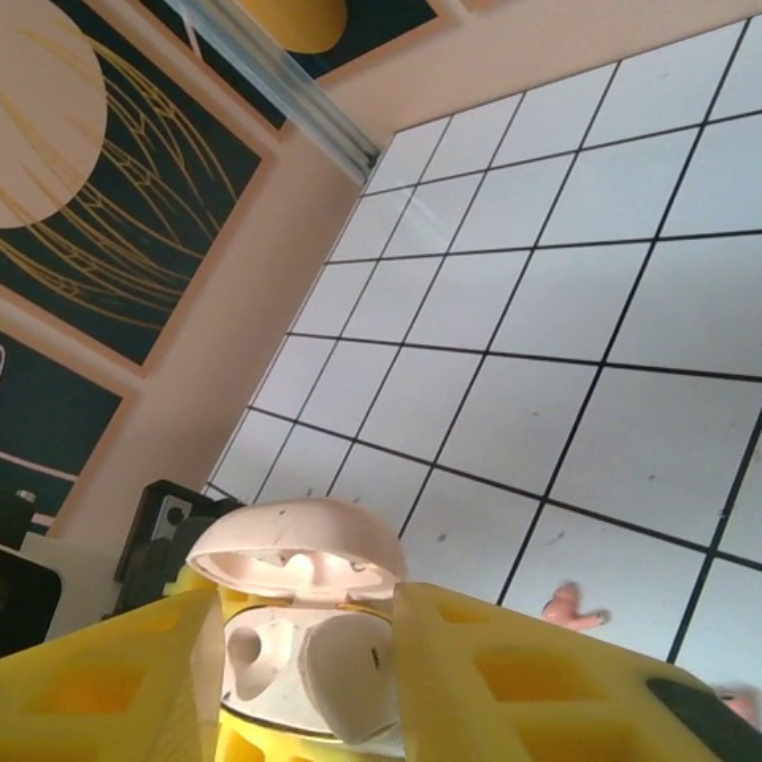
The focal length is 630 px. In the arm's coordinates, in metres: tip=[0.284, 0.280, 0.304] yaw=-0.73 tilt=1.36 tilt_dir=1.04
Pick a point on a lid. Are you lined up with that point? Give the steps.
Lid: at (292, 556)
Going straight down, the gripper lands at: (380, 653)
Error right in the image ≈ -0.011 m
Error up in the image ≈ 0.018 m
Image right, in the arm's axes = (cos(yaw), sin(yaw)) = (cos(-0.73), sin(-0.73)) = (0.745, -0.667)
Image up, in the arm's axes = (-sin(yaw), cos(yaw)) = (0.667, 0.745)
Move = error right × image right + error up × image up = -0.011 × (0.745, -0.667) + 0.018 × (0.667, 0.745) = (0.004, 0.021) m
New position = tip + move = (0.284, 0.280) + (0.004, 0.021) = (0.288, 0.301) m
Length of the move = √(0.004² + 0.021²) = 0.021 m
Lined up (within 0.02 m)? 0.021 ≥ 0.02, so no
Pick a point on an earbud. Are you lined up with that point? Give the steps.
Earbud: at (348, 659)
Going straight down, the gripper lands at: (380, 653)
Error right in the image ≈ -0.006 m
Error up in the image ≈ 0.000 m
Image right, in the arm's axes = (cos(yaw), sin(yaw)) = (cos(-0.73), sin(-0.73)) = (0.745, -0.667)
Image up, in the arm's axes = (-sin(yaw), cos(yaw)) = (0.667, 0.745)
Move = error right × image right + error up × image up = -0.006 × (0.745, -0.667) + 0.000 × (0.667, 0.745) = (-0.004, 0.004) m
New position = tip + move = (0.284, 0.280) + (-0.004, 0.004) = (0.280, 0.284) m
Length of the move = √((-0.004)² + 0.004²) = 0.006 m
Lined up (within 0.02 m)? 0.006 < 0.02, so yes
